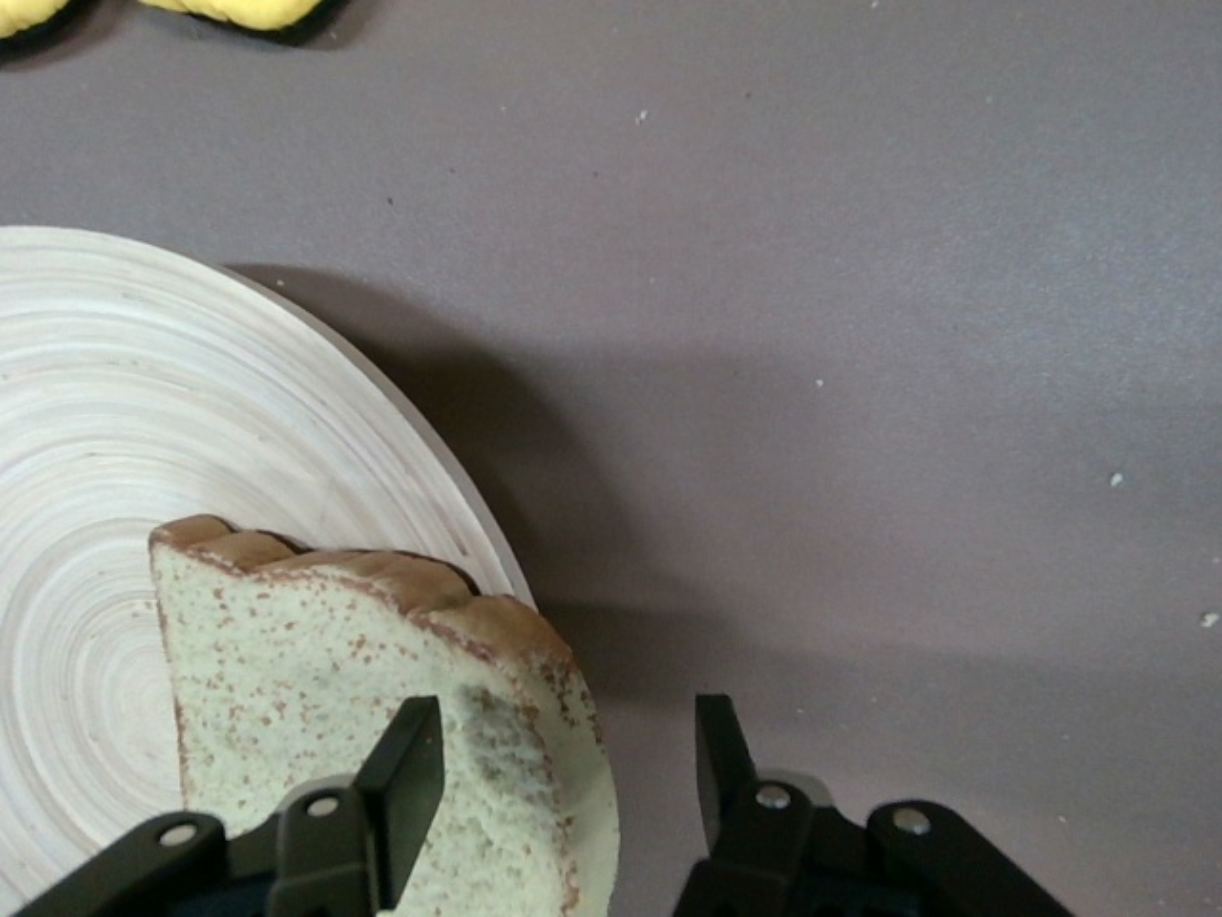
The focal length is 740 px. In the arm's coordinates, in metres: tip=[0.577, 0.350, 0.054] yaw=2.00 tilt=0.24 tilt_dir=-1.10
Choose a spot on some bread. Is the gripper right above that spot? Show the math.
Bread: pixel (294, 650)
Going straight down, the gripper lands at: (567, 730)
Error right in the image ≈ -0.074 m
Error up in the image ≈ 0.010 m
Image right, in the arm's axes = (cos(yaw), sin(yaw)) = (cos(2.00), sin(2.00)) = (-0.416, 0.909)
Image up, in the arm's axes = (-sin(yaw), cos(yaw)) = (-0.909, -0.416)
Move = error right × image right + error up × image up = -0.074 × (-0.416, 0.909) + 0.010 × (-0.909, -0.416) = (0.022, -0.071) m
Target = tip + move = (0.577, 0.350) + (0.022, -0.071) = (0.599, 0.279) m
Length of the move = √(0.022² + (-0.071)²) = 0.074 m
Lined up (within 0.02 m)? 0.074 ≥ 0.02, so no
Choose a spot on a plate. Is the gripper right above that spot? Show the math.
Plate: pixel (172, 390)
Going straight down, the gripper lands at: (567, 730)
Error right in the image ≈ -0.114 m
Error up in the image ≈ 0.075 m
Image right, in the arm's axes = (cos(yaw), sin(yaw)) = (cos(2.00), sin(2.00)) = (-0.416, 0.909)
Image up, in the arm's axes = (-sin(yaw), cos(yaw)) = (-0.909, -0.416)
Move = error right × image right + error up × image up = -0.114 × (-0.416, 0.909) + 0.075 × (-0.909, -0.416) = (-0.021, -0.135) m
Target = tip + move = (0.577, 0.350) + (-0.021, -0.135) = (0.556, 0.215) m
Length of the move = √((-0.021)² + (-0.135)²) = 0.137 m
Lined up (within 0.02 m)? 0.137 ≥ 0.02, so no
